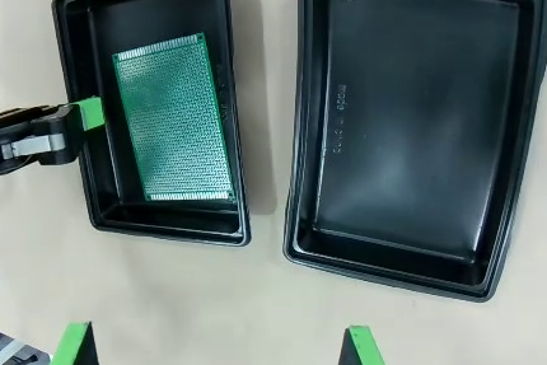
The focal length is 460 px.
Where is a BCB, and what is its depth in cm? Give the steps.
Location: (176, 121)
Edges: (157, 44), (189, 199)
Size in pixels = √((189 - 157)² + (199 - 44)²) = 158 px
True size ≈ 12.0 cm
Distance = focal length × true size / size in pixels = 460 × 12.0 / 158 = 34.9 cm
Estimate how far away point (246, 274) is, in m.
0.357
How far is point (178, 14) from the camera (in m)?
0.297
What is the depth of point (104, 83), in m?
0.342
